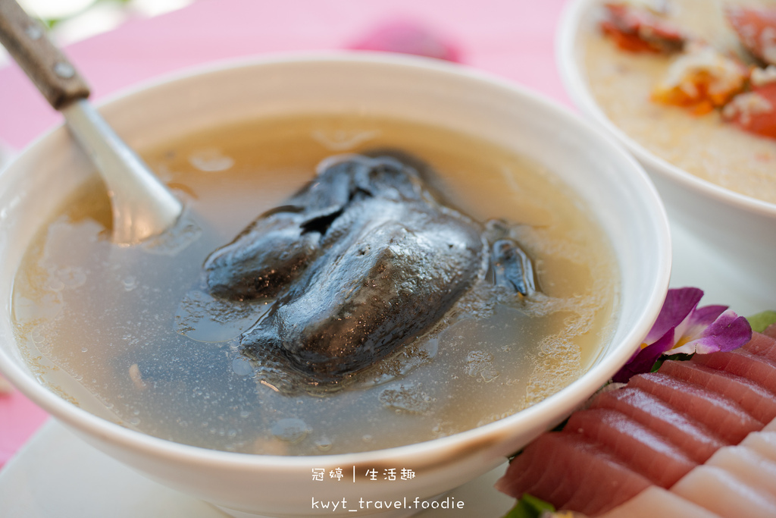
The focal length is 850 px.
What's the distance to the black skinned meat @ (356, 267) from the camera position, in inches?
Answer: 11.1in.
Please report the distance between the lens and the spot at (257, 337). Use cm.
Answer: 28.4cm.
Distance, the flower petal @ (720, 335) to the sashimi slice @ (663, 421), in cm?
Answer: 5.1cm.
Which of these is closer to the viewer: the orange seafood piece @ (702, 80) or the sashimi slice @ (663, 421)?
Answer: The sashimi slice.
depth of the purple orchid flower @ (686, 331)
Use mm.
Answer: 318mm.
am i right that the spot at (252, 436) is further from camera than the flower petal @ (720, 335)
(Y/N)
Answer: N.
